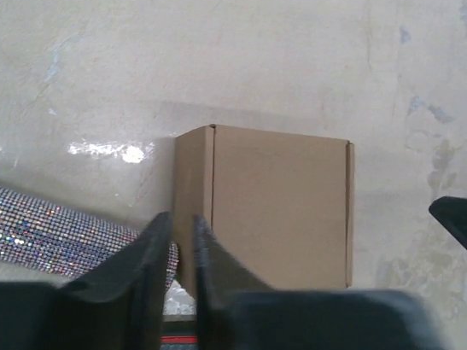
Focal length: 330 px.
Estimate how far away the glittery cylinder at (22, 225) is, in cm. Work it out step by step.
True size ~ 3.7 cm
Edge pixels: (13, 262), (30, 196)
Size in the image = sqrt((30 - 13)**2 + (262 - 196)**2) = 68 px
Distance = focal length * true size / size in the image = 330 * 3.7 / 68 = 18.0 cm
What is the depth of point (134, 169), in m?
0.234
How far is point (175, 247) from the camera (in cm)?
21.8
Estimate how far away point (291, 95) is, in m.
0.283
